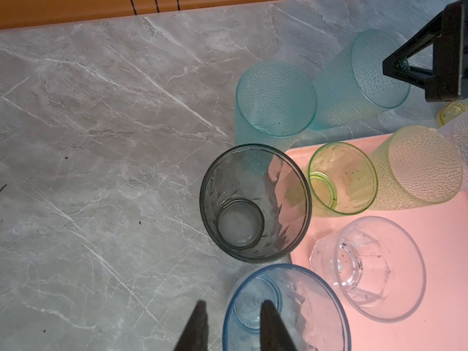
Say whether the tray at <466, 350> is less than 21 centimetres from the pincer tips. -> no
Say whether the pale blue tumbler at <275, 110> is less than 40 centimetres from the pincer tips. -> yes
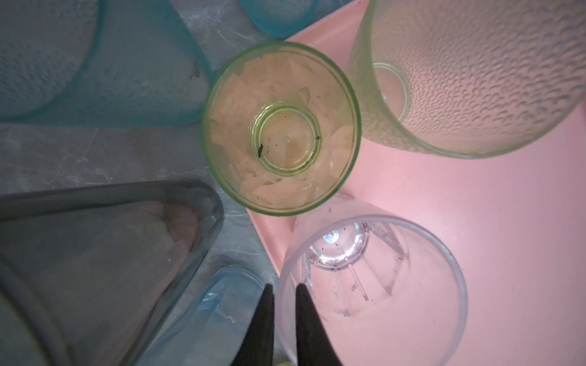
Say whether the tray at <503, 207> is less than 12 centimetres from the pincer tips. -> no
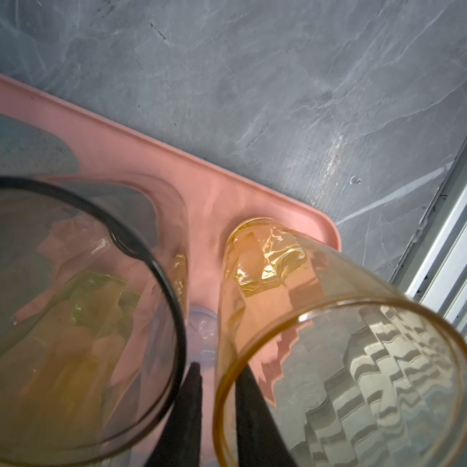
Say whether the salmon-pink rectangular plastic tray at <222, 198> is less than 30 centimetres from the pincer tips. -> yes
